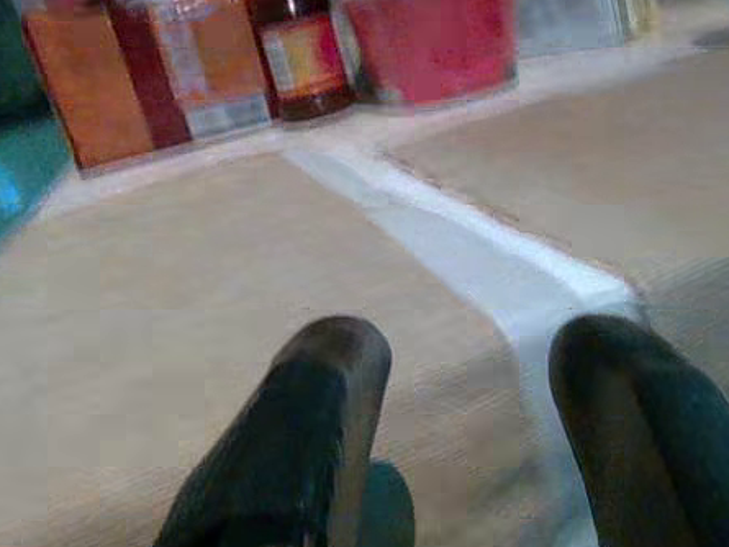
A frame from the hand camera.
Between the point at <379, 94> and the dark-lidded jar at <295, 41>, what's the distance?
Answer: 7.3 cm.
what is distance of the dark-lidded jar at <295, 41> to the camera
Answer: 49.0 cm.
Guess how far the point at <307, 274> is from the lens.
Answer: 22.9 cm.
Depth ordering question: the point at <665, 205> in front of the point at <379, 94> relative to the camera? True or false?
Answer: True.
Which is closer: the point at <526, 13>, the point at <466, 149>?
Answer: The point at <466, 149>.
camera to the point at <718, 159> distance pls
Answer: 23.0 cm.
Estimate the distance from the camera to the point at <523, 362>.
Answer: 15.5 cm.
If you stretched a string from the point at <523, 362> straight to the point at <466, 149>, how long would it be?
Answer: 19.2 cm.
